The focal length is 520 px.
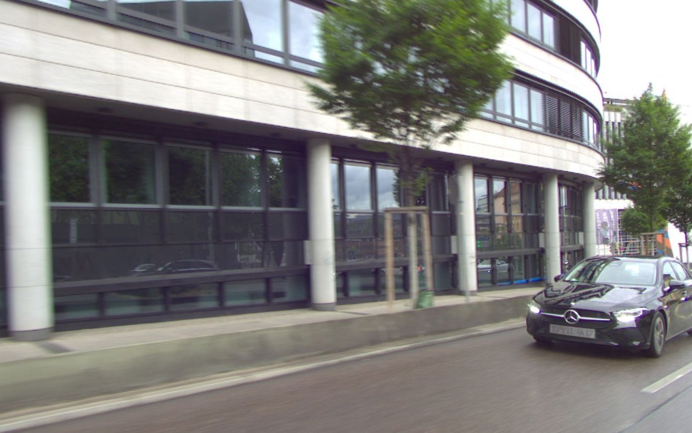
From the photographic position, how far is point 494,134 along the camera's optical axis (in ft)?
66.7

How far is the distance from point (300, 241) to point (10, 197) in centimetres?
757

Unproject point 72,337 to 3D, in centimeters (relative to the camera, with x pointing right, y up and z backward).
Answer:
(-518, -219, -957)

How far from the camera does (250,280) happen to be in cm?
1438

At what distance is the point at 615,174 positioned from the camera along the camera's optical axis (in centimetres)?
2082

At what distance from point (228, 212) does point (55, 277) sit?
4.41m

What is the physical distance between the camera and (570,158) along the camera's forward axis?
2498 centimetres

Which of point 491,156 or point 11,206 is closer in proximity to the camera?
point 11,206

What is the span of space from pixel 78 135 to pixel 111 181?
4.80 ft

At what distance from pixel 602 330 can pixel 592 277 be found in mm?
1610

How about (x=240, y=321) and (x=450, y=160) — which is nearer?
(x=240, y=321)

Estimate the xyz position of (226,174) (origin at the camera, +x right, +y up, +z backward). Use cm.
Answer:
(-360, 123, -1569)

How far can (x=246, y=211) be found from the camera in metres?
13.8

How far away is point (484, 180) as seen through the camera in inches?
909

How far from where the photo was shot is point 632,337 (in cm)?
727

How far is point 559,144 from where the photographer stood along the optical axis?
79.8ft

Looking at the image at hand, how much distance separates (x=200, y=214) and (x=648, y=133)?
1640 cm

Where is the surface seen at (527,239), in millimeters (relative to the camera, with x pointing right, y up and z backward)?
(8425, -1025, -24773)

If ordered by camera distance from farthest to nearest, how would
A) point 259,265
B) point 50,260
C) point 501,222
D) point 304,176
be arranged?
point 501,222, point 304,176, point 259,265, point 50,260

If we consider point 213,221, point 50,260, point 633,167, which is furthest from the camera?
point 633,167

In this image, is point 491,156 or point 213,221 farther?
point 491,156

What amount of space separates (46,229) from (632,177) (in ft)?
63.2

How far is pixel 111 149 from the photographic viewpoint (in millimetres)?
14358
